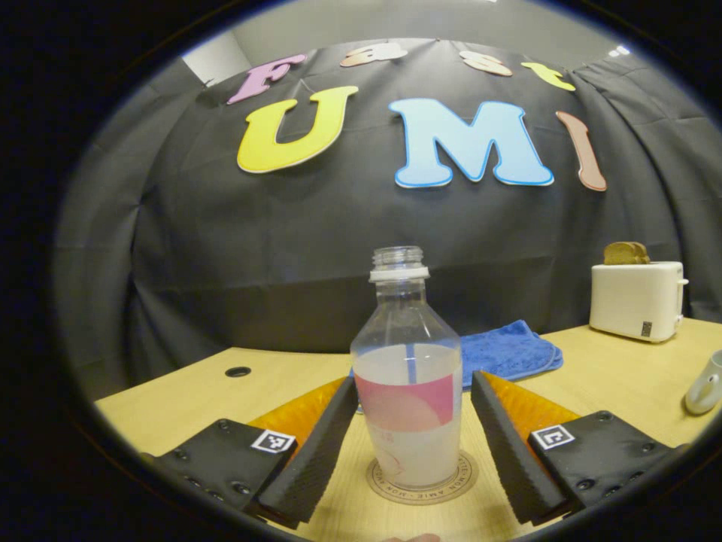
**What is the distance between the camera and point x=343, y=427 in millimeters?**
106

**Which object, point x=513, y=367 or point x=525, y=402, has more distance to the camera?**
point x=513, y=367

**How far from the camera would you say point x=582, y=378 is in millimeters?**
200

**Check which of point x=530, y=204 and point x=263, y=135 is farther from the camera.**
point x=263, y=135

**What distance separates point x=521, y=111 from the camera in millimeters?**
404

